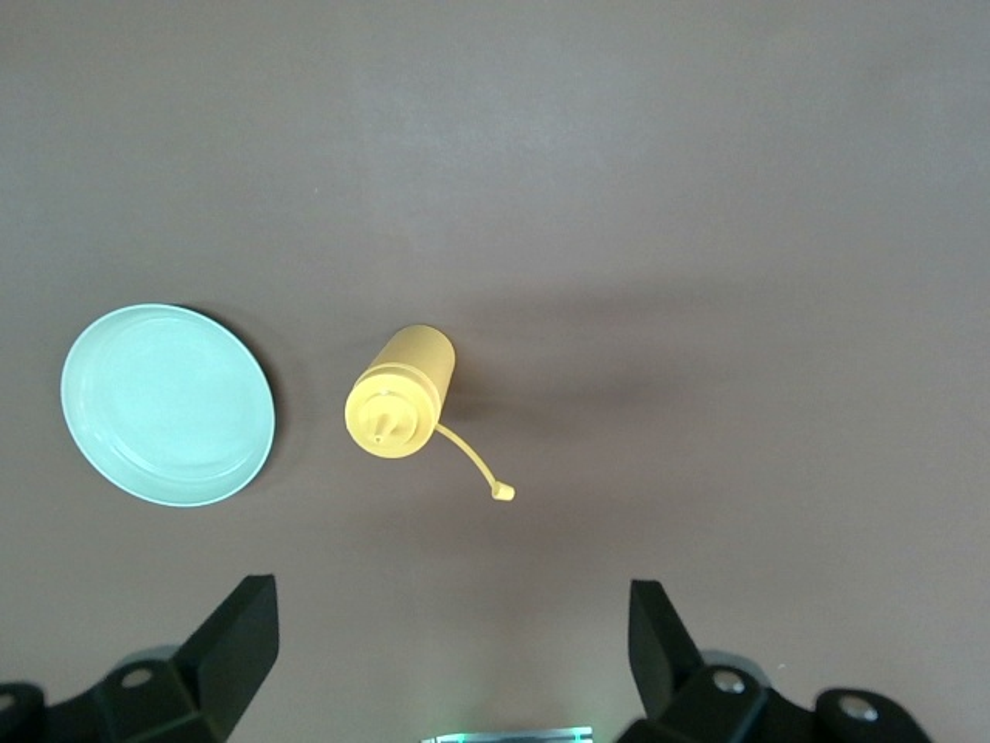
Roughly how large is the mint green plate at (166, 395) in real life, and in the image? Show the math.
True size: about 19.9 cm
Opposite edges: (89, 326), (247, 484)
Apparent size = sqrt((247 - 89)^2 + (484 - 326)^2) = 223 px
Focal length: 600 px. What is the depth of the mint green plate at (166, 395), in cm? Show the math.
Distance = focal length * true size / apparent size = 600 * 19.9 / 223 = 53.5 cm
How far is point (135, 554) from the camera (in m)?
0.626
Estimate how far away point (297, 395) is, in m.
0.575
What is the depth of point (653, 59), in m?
0.491
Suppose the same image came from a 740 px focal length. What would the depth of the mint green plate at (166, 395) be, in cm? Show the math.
Distance = focal length * true size / apparent size = 740 * 19.9 / 223 = 66.0 cm
